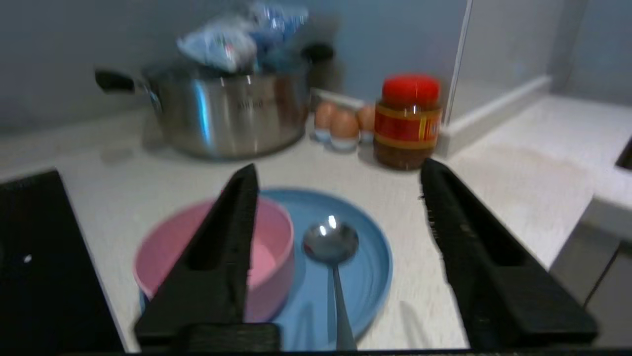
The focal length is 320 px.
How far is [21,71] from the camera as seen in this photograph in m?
0.48

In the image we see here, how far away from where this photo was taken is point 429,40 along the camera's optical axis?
435 millimetres

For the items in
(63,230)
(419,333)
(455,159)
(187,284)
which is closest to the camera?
(187,284)

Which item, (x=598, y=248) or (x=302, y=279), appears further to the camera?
(x=598, y=248)

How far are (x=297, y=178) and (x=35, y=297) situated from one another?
0.28 m

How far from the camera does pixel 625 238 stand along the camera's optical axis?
1.298 feet

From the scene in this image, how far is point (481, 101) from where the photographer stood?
0.52 meters

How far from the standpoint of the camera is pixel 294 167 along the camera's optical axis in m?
0.45

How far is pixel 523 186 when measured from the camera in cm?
41.4

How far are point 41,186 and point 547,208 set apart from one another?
640mm

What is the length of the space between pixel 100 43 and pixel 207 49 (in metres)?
0.26

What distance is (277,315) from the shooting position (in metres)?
0.25

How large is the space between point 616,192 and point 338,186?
354mm

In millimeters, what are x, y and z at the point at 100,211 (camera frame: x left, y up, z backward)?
(255, -34, -381)

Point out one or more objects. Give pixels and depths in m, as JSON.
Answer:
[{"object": "bowl", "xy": [269, 237], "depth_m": 0.285}, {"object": "spoon", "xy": [330, 243], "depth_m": 0.313}, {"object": "plate", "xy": [365, 252], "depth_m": 0.299}, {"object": "black cooktop", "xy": [39, 261], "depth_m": 0.302}]

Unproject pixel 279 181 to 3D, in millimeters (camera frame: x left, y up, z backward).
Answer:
(47, 2, -426)

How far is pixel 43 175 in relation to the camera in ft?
1.48

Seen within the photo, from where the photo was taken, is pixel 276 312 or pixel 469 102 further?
pixel 469 102
